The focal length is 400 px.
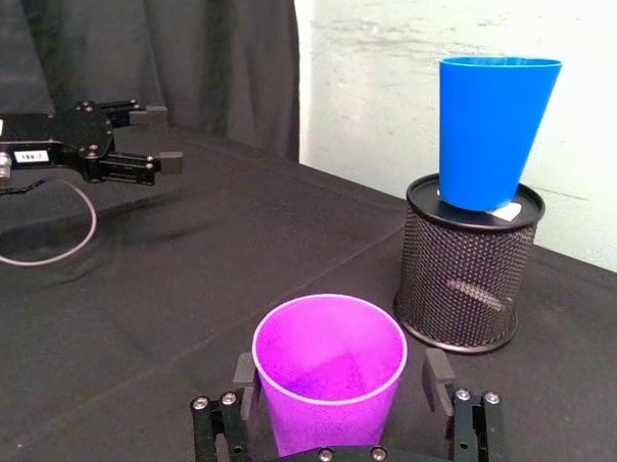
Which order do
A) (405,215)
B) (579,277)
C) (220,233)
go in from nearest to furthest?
(579,277) → (220,233) → (405,215)

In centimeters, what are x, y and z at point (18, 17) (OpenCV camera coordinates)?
(-45.0, -33.2, 62.7)

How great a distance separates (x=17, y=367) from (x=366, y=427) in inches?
9.23

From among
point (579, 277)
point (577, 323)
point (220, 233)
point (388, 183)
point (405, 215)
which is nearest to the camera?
point (577, 323)

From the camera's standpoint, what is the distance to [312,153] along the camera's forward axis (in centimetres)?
103.4

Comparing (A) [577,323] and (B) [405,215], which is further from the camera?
(B) [405,215]

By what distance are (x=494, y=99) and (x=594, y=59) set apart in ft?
1.634

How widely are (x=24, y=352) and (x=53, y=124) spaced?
0.180 metres

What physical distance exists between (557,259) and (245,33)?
747 mm

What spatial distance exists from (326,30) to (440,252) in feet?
2.533

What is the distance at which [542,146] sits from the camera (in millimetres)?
640

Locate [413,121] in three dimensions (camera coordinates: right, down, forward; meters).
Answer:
(0.208, -0.217, 0.795)

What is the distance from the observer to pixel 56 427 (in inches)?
8.62

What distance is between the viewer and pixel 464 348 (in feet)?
0.877

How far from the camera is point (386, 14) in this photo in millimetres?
758

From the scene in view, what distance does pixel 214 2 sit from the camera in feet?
2.600

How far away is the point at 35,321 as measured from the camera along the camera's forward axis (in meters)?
0.298

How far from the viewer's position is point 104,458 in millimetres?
204

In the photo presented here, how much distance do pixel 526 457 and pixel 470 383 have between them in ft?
0.161

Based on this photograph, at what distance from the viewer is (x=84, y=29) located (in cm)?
68.9

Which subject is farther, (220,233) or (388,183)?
(388,183)

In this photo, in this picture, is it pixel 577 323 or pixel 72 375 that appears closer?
pixel 72 375

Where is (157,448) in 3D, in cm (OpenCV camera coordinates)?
(-7.9, 11.4, 20.9)
